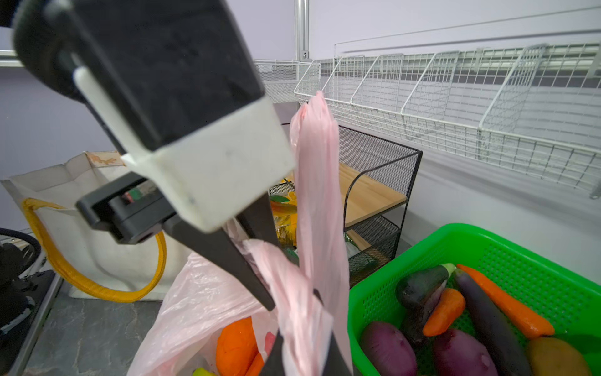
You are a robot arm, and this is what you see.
Of the point at column 102, row 319 and the point at column 475, row 213, which is a longer way from the camera?
the point at column 475, row 213
Checking: how far is the point at column 445, row 181 from my camera right now, in inches?
18.3 inches
Would you say the point at column 407, row 266 sits under 6 inches away from the camera? True or false?
false
Checking: how far is the point at column 94, row 177 from my camera right now, in inches?
16.7 inches
What distance is the point at column 409, row 310 from the camera at, in inches?
13.4 inches
Check: the point at column 429, row 211 nearer than 10 inches to camera? True or false?
false
For the log: distance between the point at column 94, row 177 and the point at column 102, row 319, in inches?
9.9 inches
